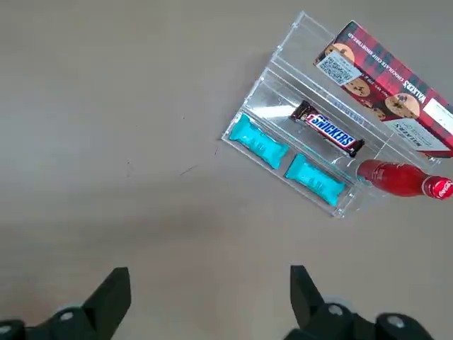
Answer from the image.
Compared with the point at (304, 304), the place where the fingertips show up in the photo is higher.
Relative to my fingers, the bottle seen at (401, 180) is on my right.
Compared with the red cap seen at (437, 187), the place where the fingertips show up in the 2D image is lower.
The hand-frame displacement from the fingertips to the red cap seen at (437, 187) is 269 millimeters to the right, 13 millimeters up and 186 millimeters forward.
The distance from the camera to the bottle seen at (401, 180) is 394 millimeters.
